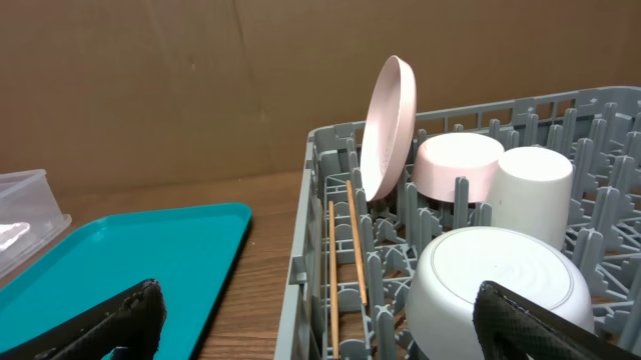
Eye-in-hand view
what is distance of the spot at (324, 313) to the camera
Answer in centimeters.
Approximately 29.8 centimeters.
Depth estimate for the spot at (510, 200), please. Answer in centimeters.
The spot at (510, 200) sits about 28.6 centimeters away.
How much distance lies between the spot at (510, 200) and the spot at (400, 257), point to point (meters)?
It comes to 0.116 meters.
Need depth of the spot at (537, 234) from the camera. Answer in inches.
Roughly 11.2 inches.
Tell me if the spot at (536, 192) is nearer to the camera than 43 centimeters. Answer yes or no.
Yes
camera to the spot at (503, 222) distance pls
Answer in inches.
I'd say 11.7 inches.
